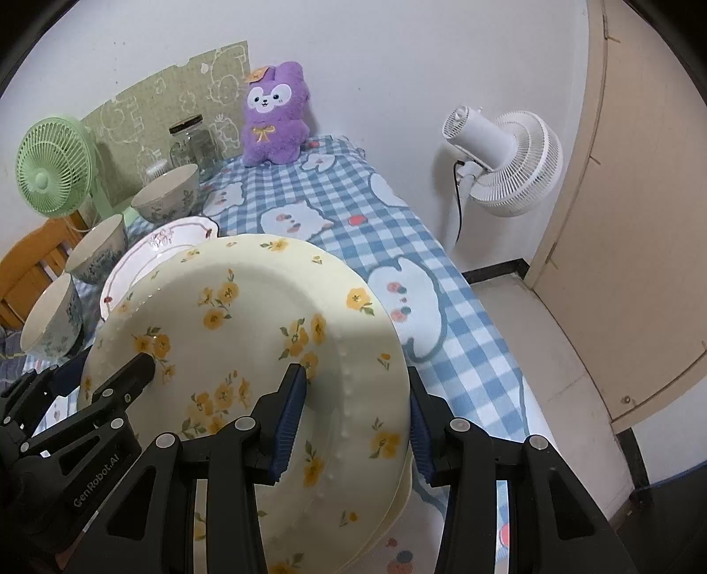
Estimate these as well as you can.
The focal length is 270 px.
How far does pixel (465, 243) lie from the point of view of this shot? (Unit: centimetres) 96.7 centimetres.
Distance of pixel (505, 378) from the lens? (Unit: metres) 0.175 metres.
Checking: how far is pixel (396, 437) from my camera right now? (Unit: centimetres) 8.9 centimetres.
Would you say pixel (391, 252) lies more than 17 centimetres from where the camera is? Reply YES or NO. YES.
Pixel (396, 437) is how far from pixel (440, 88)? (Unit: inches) 29.1 inches.
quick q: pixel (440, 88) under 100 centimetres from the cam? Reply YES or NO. YES.
